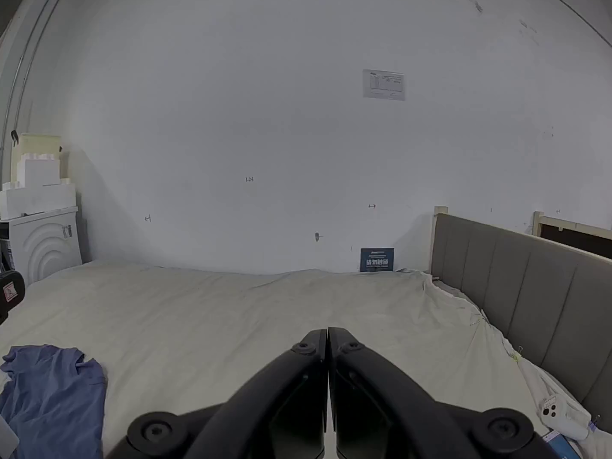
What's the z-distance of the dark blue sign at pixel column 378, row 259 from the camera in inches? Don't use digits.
forty-nine inches
